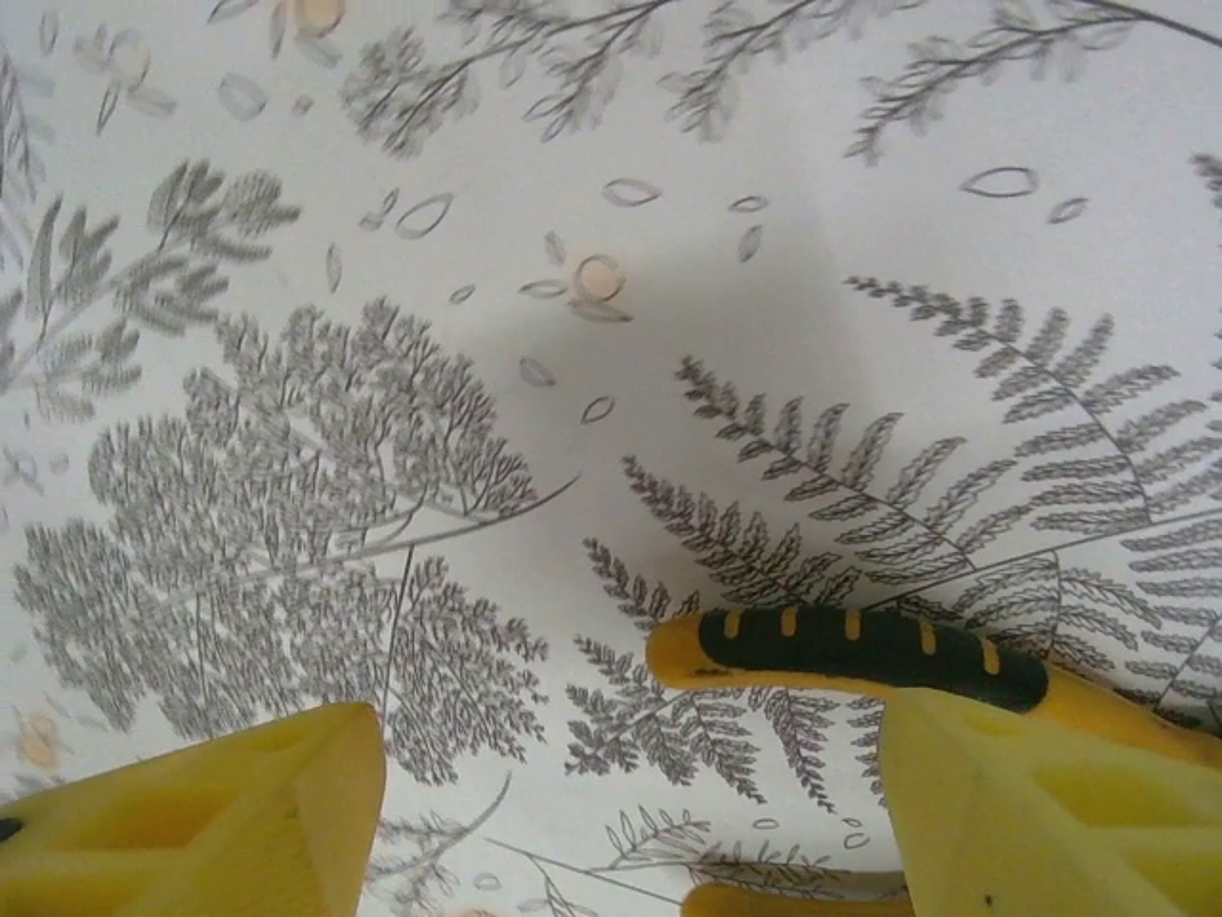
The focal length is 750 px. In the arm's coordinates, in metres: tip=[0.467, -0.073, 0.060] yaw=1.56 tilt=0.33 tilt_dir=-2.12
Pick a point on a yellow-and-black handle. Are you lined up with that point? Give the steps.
Yellow-and-black handle: pixel (860, 650)
Spot straight below the gripper: (682, 617)
Gap right in the picture ≈ 0.028 m
Gap up in the picture ≈ -0.001 m
Picture right, in the arm's axes = (cos(yaw), sin(yaw)) = (cos(1.56), sin(1.56)) = (0.011, 1.000)
Picture up, in the arm's axes = (-sin(yaw), cos(yaw)) = (-1.000, 0.011)
Move = gap right × picture right + gap up × picture up = 0.028 × (0.011, 1.000) + (-0.001) × (-1.000, 0.011) = (0.001, 0.028) m
Target = tip + move = (0.467, -0.073) + (0.001, 0.028) = (0.468, -0.045) m
Distance to move = √(0.001² + 0.028²) = 0.028 m
Lined up (within 0.02 m)? 0.028 ≥ 0.02, so no
